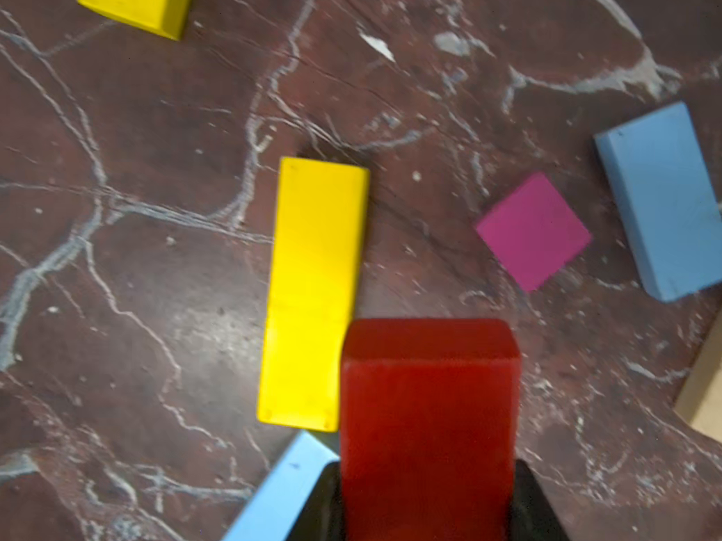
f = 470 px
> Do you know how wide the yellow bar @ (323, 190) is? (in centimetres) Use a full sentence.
For the yellow bar @ (323, 190), the width is 3.0 centimeters.
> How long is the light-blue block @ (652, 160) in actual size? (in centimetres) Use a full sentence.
The true length of the light-blue block @ (652, 160), not its pixel size, is 6.0 centimeters.
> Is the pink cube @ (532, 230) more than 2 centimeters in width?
yep
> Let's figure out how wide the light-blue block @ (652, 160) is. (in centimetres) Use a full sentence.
The real-world width of the light-blue block @ (652, 160) is close to 3.1 centimeters.
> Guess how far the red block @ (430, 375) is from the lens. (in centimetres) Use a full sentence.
From where the picture was taken, the red block @ (430, 375) is about 7.3 centimeters away.
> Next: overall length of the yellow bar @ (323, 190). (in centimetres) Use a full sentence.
The estimate for the length of the yellow bar @ (323, 190) is 9.0 centimeters.
